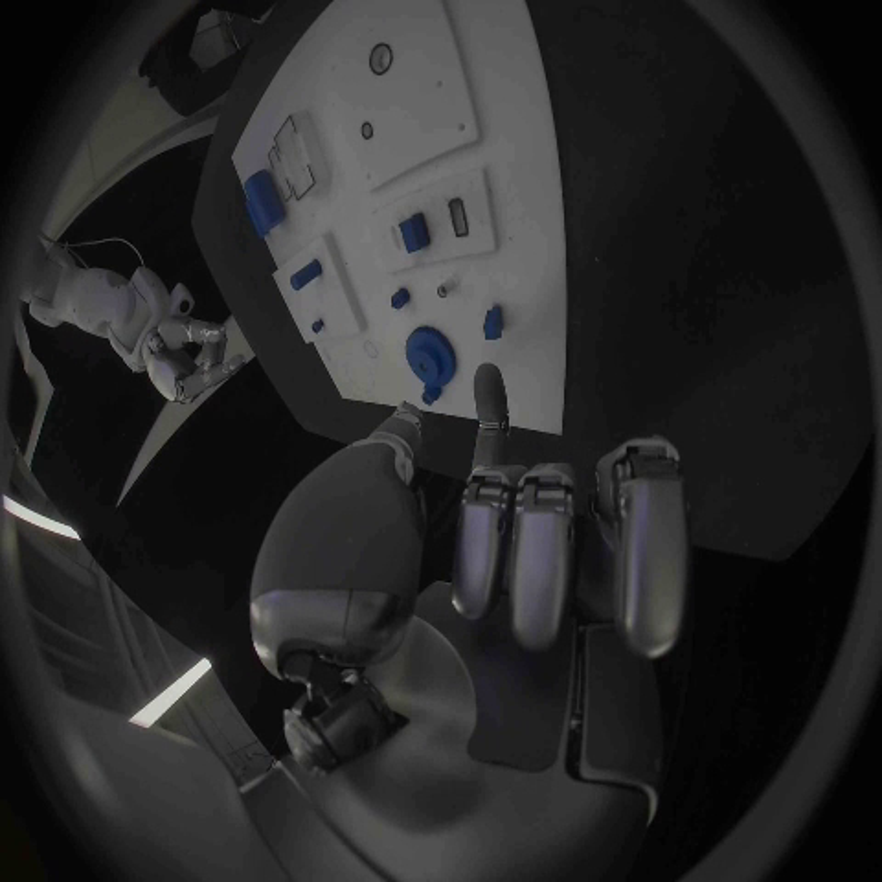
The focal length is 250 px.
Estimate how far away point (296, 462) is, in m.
1.703
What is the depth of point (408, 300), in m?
0.244
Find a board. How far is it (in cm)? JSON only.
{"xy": [515, 186], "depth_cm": 13.4}
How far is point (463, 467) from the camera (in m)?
0.405
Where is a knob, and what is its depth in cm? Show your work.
Position in the image: (427, 351)
Edge pixels: (414, 370), (455, 353)
Size in pixels = √((455 - 414)² + (370 - 353)²) = 44 px
True size ≈ 4.9 cm
Distance = focal length × true size / size in pixels = 250 × 4.9 / 44 = 27.8 cm
